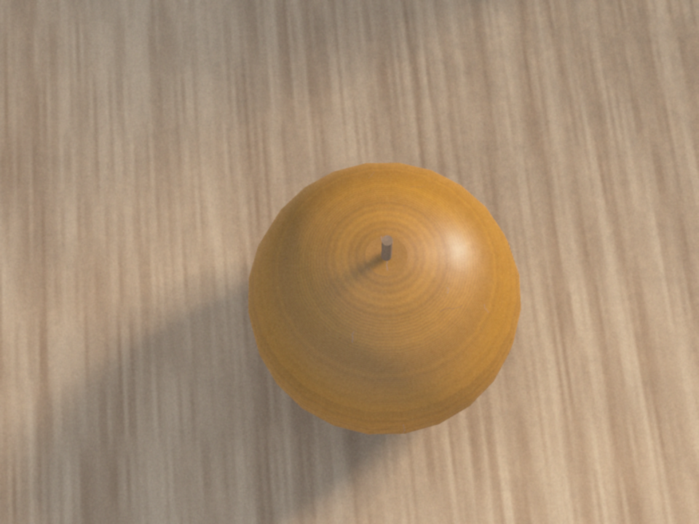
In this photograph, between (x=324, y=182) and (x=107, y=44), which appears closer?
(x=324, y=182)

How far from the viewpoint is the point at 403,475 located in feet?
1.26

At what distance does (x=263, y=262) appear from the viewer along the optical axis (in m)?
0.35

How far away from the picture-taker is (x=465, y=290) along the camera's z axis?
34.0cm

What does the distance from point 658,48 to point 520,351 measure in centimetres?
10.3

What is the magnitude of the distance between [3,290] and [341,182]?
0.361 ft

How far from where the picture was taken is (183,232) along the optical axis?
40.8 centimetres

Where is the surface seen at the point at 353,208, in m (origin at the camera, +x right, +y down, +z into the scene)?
(0.001, -0.013, 0.344)

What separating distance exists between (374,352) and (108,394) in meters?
0.09

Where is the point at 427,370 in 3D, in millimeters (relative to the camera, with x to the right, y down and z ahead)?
(18, 25, 339)

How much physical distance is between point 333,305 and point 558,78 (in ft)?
0.41

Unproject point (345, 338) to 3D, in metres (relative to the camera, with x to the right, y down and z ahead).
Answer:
(-0.001, 0.018, 0.336)

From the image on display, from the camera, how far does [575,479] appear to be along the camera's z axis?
0.38 m

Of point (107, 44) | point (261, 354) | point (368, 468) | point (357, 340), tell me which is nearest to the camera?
point (357, 340)

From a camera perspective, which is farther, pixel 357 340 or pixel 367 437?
pixel 367 437

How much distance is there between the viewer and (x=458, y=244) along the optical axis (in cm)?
34.2

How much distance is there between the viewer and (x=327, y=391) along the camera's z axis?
1.132 ft

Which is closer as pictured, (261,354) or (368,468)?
(261,354)

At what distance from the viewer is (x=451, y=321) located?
338 mm

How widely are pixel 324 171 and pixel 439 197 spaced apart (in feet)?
0.24

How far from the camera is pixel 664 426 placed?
388mm

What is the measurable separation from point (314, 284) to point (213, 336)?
0.07m

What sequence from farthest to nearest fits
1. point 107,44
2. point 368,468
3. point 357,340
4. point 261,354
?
point 107,44
point 368,468
point 261,354
point 357,340
